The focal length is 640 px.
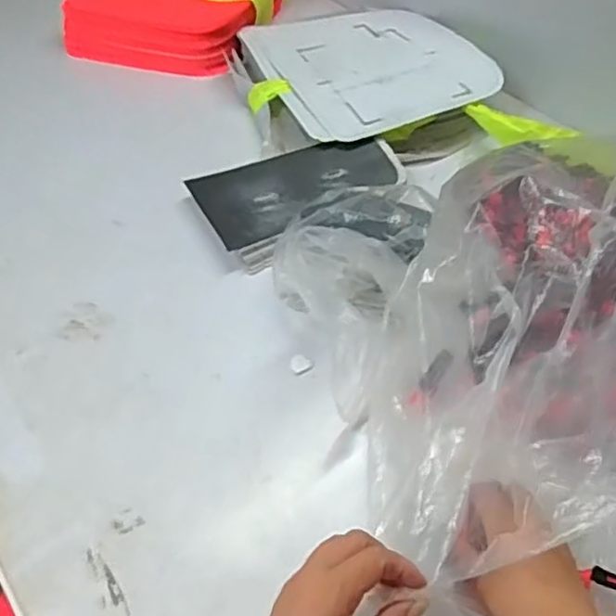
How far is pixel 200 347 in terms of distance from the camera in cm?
64.0

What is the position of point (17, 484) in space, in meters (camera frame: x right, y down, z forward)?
(-0.248, 0.151, 0.542)

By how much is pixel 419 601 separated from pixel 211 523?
19.0cm

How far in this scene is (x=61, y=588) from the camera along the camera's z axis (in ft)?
1.59

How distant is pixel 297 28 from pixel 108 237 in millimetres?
503

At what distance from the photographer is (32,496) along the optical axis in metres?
0.53

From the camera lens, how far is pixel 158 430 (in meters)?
0.58

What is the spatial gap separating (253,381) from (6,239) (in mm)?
352

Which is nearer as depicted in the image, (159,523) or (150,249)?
(159,523)

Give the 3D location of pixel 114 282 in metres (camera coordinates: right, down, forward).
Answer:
(-0.210, -0.028, 0.691)

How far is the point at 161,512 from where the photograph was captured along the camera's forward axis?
20.74 inches

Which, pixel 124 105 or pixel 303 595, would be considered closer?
pixel 303 595

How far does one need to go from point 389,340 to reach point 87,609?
32.8 cm

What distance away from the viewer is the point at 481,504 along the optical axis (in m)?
0.47

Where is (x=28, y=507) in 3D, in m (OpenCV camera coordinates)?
(-0.232, 0.166, 0.527)

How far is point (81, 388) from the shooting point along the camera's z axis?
60.7 cm

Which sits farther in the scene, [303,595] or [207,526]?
[207,526]

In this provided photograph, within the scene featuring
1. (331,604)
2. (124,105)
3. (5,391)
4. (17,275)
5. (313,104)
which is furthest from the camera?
(124,105)

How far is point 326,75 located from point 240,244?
33.1 centimetres

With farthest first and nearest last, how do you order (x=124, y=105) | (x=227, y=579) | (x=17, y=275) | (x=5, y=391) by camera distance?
(x=124, y=105)
(x=17, y=275)
(x=5, y=391)
(x=227, y=579)

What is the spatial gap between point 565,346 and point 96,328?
0.45 meters

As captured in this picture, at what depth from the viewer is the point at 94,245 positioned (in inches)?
28.39

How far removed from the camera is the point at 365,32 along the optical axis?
39.11 inches
